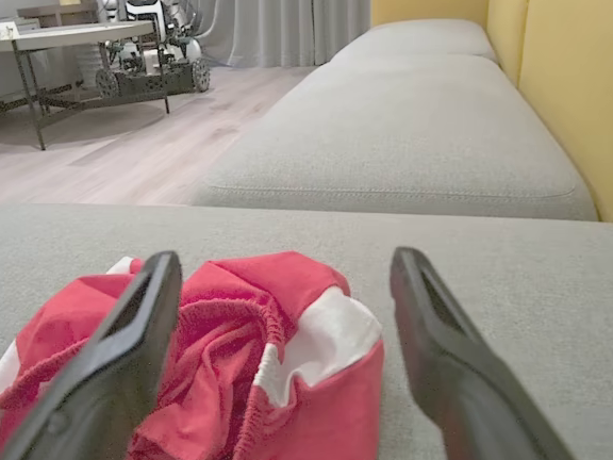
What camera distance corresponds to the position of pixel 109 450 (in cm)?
7.1

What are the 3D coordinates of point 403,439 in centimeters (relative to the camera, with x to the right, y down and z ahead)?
(4.9, 10.6, 26.9)

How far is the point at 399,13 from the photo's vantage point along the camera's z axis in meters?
2.872

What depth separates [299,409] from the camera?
0.255m

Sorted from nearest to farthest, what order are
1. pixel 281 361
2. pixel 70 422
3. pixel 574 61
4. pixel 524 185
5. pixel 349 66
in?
1. pixel 70 422
2. pixel 281 361
3. pixel 524 185
4. pixel 574 61
5. pixel 349 66

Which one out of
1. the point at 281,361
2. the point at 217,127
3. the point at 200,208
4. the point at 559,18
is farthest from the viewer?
the point at 217,127

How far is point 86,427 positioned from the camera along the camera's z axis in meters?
0.068

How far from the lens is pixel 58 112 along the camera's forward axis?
9.668ft

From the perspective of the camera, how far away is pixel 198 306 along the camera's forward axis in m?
0.254

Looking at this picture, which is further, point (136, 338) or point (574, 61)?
point (574, 61)

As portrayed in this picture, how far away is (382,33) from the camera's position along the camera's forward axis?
2.319m

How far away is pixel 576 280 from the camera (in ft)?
1.275

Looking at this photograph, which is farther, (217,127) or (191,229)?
(217,127)

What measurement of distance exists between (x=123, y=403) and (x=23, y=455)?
0.016 metres

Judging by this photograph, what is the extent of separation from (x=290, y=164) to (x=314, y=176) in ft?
0.161

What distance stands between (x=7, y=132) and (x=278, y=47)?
6.970 ft

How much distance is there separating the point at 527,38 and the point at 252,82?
88.38 inches

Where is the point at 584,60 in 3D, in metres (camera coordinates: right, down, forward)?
(0.441, -0.270, 0.847)

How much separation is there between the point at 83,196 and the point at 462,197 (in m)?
1.374

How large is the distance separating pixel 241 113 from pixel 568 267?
7.829 ft

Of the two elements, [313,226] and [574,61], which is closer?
[313,226]

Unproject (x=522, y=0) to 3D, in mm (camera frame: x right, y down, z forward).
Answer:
(640, -683, 1578)

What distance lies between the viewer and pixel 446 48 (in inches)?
67.61
